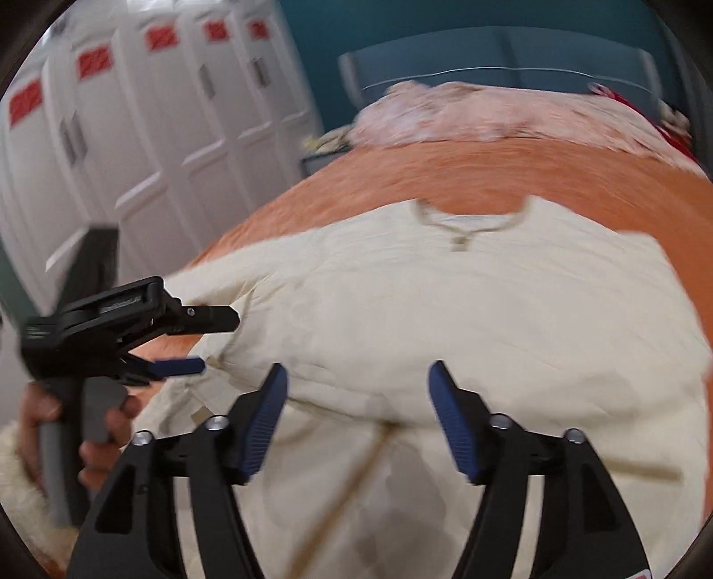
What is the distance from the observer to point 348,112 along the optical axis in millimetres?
1567

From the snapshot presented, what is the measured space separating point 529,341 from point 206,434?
0.202 m

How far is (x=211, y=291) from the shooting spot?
33.6cm

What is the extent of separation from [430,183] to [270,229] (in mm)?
364

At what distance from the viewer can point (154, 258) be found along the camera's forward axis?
3.137ft

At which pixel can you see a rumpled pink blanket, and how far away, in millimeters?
(490, 116), 803 millimeters

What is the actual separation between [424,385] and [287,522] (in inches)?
5.18

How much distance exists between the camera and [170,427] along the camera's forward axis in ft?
0.654

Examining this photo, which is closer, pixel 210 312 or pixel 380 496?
pixel 380 496

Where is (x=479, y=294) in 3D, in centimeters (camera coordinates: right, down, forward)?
(10.9, -0.5, 23.2)

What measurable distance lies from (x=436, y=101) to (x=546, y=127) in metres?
0.479

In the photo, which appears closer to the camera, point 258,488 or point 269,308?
point 258,488

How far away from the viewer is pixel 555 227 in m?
0.257

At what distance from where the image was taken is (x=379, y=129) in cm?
106.0

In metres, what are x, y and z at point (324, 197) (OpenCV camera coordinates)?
(-0.086, -0.255, 0.654)

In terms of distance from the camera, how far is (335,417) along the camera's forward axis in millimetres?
182

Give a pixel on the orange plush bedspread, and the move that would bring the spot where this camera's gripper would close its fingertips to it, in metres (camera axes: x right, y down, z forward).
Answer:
(446, 174), offset (0.202, -0.329, 0.445)

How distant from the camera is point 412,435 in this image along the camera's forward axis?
0.157 metres

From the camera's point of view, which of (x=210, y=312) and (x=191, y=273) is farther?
(x=191, y=273)
